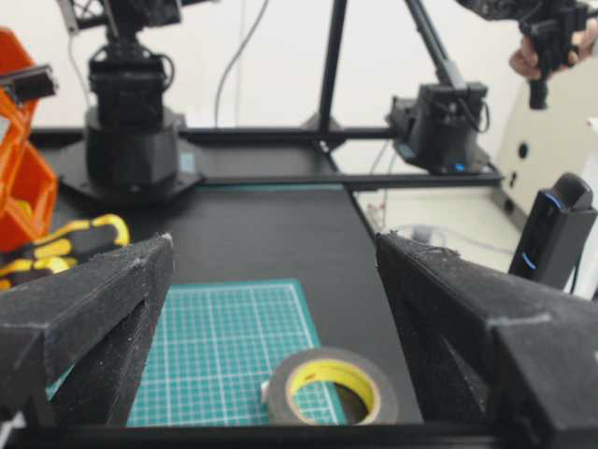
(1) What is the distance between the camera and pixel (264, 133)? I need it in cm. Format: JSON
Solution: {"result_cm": 101.2}
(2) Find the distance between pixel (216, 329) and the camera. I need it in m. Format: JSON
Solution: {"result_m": 0.637}
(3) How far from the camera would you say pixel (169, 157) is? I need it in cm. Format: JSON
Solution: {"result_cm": 83.7}
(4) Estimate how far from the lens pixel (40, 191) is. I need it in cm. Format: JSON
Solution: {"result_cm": 53.6}
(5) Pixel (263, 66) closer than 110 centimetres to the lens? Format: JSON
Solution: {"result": false}
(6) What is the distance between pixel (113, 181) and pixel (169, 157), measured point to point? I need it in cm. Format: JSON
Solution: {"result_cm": 8.4}
